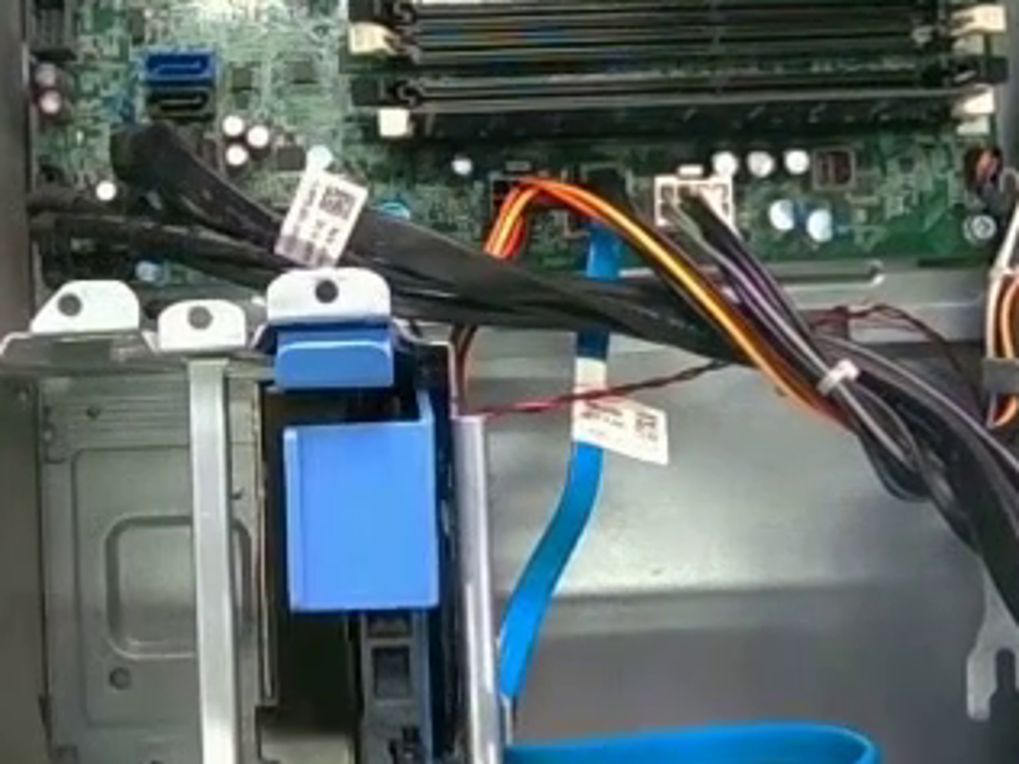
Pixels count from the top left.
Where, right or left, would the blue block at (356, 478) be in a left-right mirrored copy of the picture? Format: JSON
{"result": "right"}
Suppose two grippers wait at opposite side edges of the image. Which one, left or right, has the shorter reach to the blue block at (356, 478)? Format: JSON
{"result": "left"}
